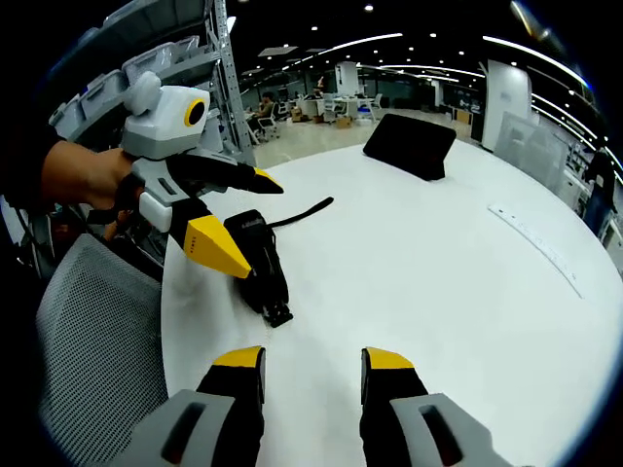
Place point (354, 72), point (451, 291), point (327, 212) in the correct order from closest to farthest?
point (451, 291) < point (327, 212) < point (354, 72)

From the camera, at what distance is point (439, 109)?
13.553 feet

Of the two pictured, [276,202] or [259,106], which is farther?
[259,106]

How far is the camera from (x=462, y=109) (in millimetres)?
3511

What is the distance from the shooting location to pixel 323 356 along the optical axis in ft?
0.560

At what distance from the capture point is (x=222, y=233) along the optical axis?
0.118 meters

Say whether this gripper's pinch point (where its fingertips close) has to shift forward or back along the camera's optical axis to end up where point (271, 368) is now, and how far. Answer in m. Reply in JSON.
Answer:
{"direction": "forward", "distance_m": 0.040}

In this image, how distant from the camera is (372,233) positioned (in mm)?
282

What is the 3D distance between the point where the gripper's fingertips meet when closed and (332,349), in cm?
6.2

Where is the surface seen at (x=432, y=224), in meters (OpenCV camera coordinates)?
(0.183, -0.034, 0.280)

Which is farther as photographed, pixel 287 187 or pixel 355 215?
pixel 287 187

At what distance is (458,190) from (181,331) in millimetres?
543

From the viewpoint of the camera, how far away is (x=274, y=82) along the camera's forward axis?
14.224 feet

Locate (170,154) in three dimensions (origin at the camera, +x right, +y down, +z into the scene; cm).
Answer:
(-12.6, -8.1, 13.6)

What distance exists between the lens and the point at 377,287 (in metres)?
0.218

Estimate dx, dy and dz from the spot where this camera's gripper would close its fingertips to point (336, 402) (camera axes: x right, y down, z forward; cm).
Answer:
(1.5, 7.0, 1.2)

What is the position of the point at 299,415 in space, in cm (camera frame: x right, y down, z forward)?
(-1.2, 14.3, 13.0)

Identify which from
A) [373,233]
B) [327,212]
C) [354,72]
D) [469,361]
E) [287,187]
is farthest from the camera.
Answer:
[354,72]

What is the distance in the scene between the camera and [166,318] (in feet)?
0.698

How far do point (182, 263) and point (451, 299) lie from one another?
386 millimetres

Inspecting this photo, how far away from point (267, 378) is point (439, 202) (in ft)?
1.230

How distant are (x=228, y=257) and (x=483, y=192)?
1.675ft

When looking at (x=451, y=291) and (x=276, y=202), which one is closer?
(x=451, y=291)

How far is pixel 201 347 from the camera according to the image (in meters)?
0.183

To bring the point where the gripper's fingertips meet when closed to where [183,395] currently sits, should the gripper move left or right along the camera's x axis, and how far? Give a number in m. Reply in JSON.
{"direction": "left", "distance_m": 0.053}

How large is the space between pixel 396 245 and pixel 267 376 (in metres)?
0.218

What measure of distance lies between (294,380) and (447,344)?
5.91 inches
